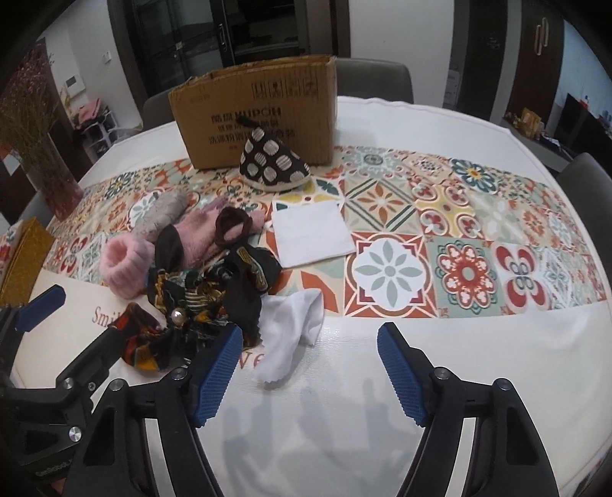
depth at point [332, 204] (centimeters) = 27.0
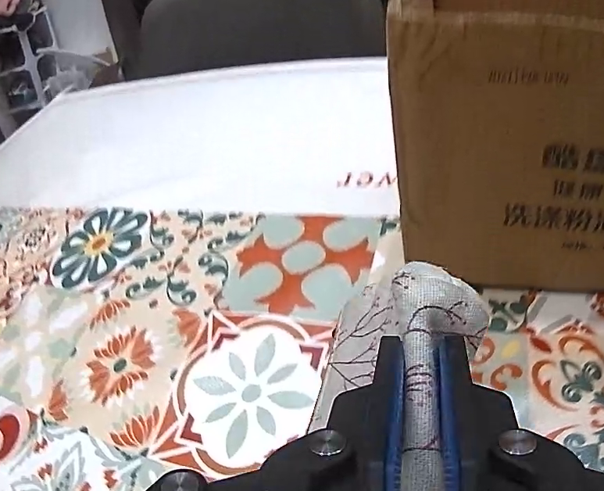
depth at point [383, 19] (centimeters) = 55.2
